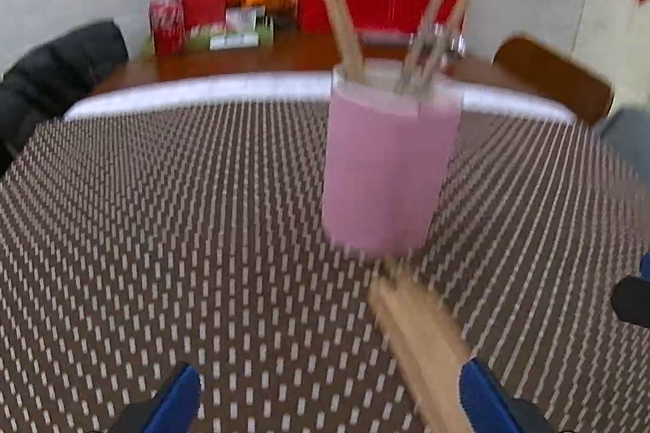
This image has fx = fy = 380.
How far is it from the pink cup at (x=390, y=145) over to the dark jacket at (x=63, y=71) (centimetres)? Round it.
Around 66 cm, point to point.

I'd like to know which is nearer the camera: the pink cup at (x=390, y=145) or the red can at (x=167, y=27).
It's the pink cup.

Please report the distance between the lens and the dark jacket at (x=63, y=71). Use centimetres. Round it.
49 cm from the camera.

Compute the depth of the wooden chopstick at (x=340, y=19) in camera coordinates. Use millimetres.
Roughly 205 mm from the viewpoint.

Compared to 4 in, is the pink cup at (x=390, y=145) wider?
no

